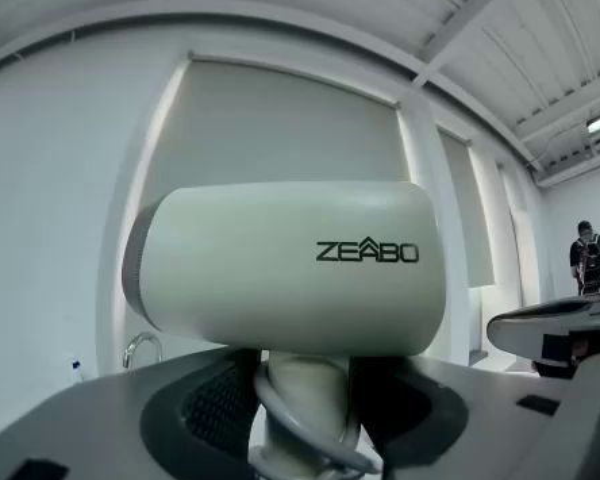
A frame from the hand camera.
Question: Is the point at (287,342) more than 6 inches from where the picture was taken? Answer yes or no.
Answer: no

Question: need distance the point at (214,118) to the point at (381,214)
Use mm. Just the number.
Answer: 1109

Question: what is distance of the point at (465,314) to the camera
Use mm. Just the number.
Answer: 977

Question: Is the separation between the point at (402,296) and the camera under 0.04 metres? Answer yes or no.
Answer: no

